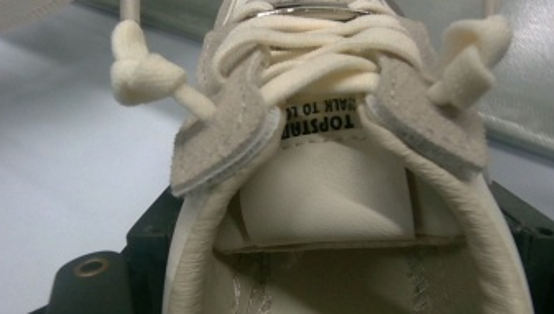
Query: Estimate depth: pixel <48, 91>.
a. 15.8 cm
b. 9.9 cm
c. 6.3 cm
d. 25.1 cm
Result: d
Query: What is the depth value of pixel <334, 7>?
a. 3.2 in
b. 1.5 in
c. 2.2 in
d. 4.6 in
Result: a
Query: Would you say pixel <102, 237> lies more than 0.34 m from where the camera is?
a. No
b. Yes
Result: a
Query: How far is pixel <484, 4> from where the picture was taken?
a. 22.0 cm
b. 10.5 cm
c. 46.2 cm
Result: a
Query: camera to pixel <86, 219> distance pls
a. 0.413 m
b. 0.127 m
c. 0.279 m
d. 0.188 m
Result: d
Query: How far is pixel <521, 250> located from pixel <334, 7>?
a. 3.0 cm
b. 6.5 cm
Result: b
